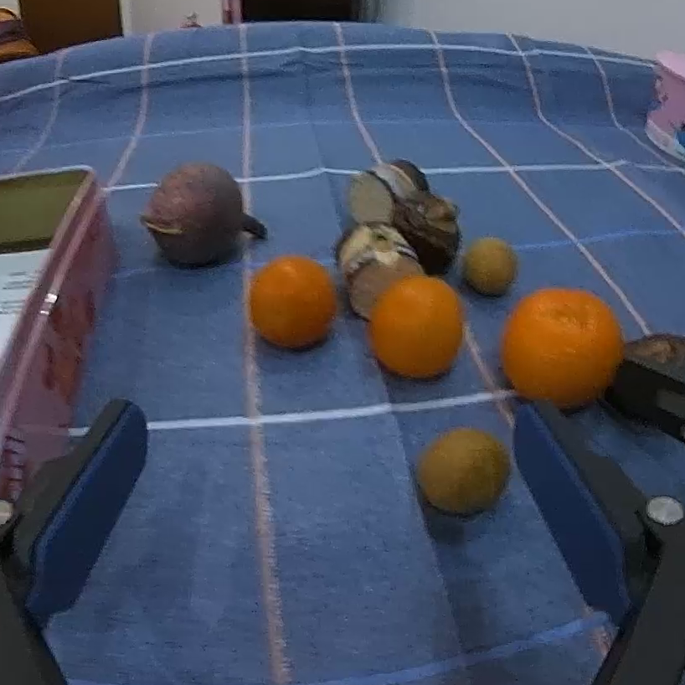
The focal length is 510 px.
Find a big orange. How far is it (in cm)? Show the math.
Position in the image: (415, 316)
Edges: (416, 275), (416, 378)
Apparent size = 378 − 275 = 103 px
True size ≈ 3.7 cm
Depth = focal length × true size ÷ apparent size = 510 × 3.7 ÷ 103 = 18.3 cm
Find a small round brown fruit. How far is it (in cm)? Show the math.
Position in the image: (490, 263)
Edges: (481, 293), (499, 239)
Apparent size = √((499 − 481)² + (293 − 239)²) = 57 px
True size ≈ 2.6 cm
Depth = focal length × true size ÷ apparent size = 510 × 2.6 ÷ 57 = 23.3 cm
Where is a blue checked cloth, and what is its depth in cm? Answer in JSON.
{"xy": [270, 618], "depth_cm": 11.3}
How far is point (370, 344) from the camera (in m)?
0.184
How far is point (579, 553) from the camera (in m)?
0.070
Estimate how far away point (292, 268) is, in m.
0.195
